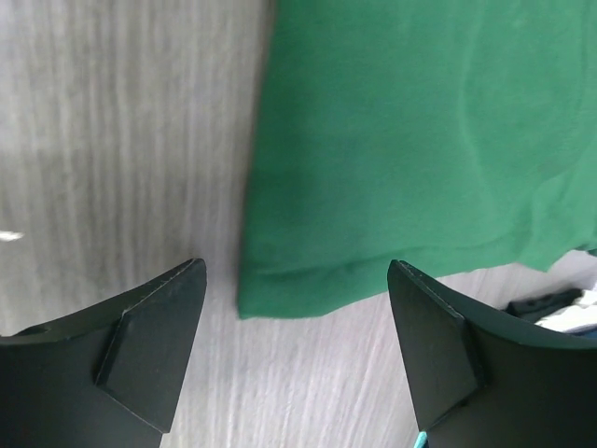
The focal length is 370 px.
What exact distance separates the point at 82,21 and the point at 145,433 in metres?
0.11

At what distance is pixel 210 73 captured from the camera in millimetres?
122

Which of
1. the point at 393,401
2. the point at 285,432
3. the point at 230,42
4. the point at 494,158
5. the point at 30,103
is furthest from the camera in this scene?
the point at 393,401

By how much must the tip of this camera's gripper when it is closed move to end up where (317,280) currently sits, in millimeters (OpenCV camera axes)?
(12, 10, 32)

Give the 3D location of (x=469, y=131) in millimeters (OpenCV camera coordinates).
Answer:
(86, -47, 184)

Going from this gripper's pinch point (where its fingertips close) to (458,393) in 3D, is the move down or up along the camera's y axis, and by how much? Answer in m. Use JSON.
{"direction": "down", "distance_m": 0.021}

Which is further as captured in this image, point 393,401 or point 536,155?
point 393,401

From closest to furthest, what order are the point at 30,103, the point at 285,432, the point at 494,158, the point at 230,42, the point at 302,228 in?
the point at 30,103 → the point at 230,42 → the point at 302,228 → the point at 494,158 → the point at 285,432

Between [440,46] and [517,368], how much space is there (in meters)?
0.14

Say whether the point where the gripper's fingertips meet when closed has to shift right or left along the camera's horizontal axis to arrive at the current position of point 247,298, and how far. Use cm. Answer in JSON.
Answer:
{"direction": "left", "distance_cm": 2.1}

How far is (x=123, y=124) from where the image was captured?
0.12m

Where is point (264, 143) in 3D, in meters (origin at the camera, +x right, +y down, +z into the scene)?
(-0.014, -0.031, 0.141)

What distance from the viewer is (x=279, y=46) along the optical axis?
0.13 m

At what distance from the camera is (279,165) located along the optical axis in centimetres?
14.6

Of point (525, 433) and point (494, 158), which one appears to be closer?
point (525, 433)

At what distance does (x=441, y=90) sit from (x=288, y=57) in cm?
7.6

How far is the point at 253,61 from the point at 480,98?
0.390 ft

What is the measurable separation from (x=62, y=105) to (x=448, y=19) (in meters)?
0.15

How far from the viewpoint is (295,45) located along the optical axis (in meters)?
0.13

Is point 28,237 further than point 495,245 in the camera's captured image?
No

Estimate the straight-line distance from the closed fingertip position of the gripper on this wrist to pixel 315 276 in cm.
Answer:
3.3

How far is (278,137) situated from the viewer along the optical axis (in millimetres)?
141

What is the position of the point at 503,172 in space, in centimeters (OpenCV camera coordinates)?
(11.8, -3.0, 21.1)

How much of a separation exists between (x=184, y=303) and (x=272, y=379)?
0.10 m

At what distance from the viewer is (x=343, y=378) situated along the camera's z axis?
0.25 meters

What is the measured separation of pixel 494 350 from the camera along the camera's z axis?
0.225ft

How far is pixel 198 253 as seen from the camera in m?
0.15
